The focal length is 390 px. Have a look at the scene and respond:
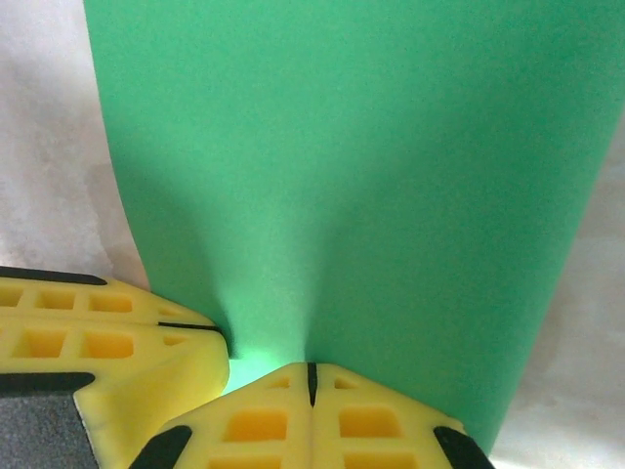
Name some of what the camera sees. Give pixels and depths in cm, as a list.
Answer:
- paper (353, 166): 6.6 cm

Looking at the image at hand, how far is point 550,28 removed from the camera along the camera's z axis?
0.05 metres

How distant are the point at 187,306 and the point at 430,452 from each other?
0.236 ft

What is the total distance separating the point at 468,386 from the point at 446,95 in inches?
2.08

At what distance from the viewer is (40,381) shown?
0.07 meters

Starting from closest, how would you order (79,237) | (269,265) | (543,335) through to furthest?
(543,335)
(269,265)
(79,237)

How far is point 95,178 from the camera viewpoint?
3.92 inches

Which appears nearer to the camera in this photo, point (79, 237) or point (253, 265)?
point (253, 265)

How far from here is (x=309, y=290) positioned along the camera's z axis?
0.271 ft

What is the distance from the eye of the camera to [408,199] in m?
0.06

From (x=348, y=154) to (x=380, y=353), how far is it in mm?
41

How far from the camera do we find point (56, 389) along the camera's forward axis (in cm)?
6.6

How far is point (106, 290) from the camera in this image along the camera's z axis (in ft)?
0.34

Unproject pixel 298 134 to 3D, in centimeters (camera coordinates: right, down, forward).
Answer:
(-0.3, -1.9, 6.9)

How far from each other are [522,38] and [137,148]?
0.08m

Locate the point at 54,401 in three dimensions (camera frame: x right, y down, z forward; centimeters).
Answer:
(-4.4, 2.8, 6.5)

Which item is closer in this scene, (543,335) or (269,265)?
(543,335)

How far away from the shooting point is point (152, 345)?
0.09m
